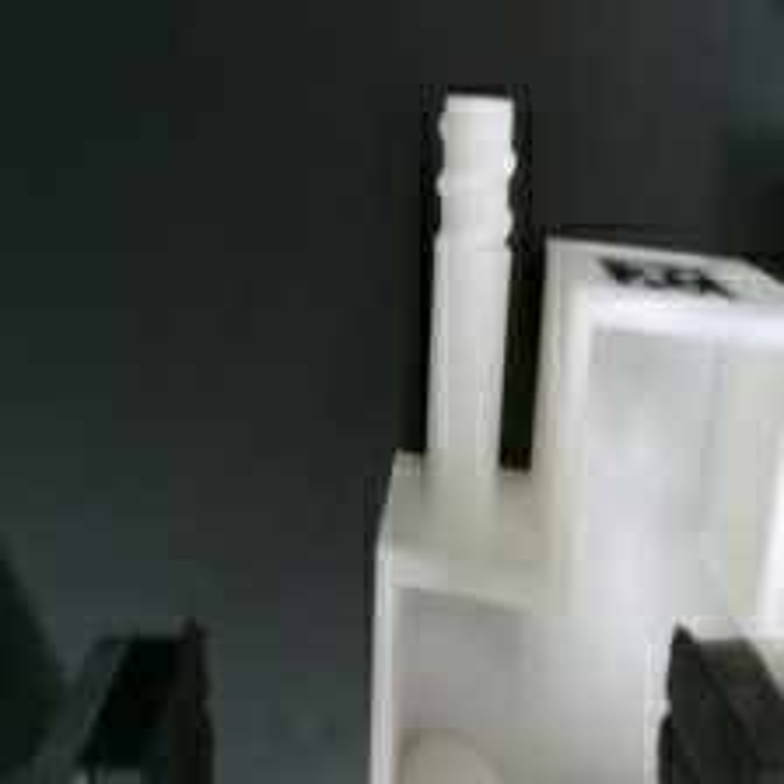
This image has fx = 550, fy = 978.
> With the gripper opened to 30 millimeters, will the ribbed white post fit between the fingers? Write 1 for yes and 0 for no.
1
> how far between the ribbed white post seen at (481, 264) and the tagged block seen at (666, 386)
Around 48 millimeters, point to point.
